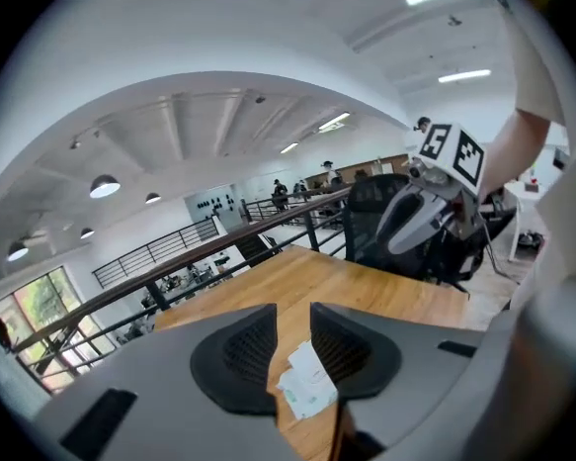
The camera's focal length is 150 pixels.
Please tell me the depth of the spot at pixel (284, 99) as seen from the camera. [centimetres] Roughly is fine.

Roughly 350 cm.

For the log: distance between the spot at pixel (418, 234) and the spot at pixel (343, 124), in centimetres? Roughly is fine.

About 601 cm.

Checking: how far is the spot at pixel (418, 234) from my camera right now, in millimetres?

Somewhere near 149 mm.

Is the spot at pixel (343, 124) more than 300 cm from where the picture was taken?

yes

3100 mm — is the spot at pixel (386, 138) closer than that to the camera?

no

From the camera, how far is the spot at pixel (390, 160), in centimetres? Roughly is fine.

About 439 cm from the camera.

